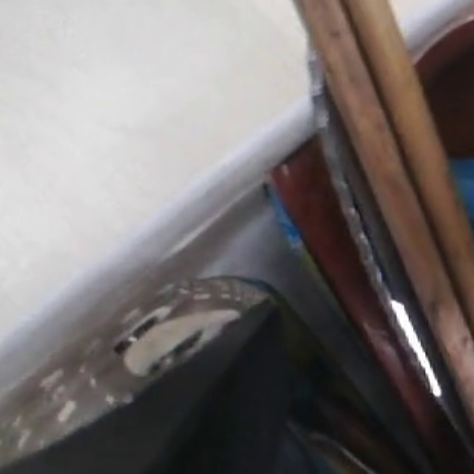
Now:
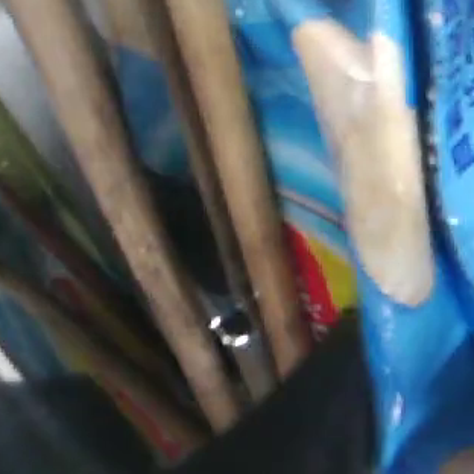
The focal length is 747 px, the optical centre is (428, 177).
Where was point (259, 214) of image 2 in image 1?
out of view
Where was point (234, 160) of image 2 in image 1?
out of view
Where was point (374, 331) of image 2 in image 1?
moved
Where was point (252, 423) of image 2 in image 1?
on the gripper
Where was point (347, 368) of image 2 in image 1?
on the gripper
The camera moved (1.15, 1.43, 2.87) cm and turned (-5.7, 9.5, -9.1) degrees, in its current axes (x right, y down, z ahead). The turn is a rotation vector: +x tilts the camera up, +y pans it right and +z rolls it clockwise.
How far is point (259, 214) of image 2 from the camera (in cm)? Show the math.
In image 1: out of view, so can't triangulate
Depth: about 10.4 cm
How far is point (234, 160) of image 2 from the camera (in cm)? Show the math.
In image 1: out of view, so can't triangulate
Depth: about 9.9 cm
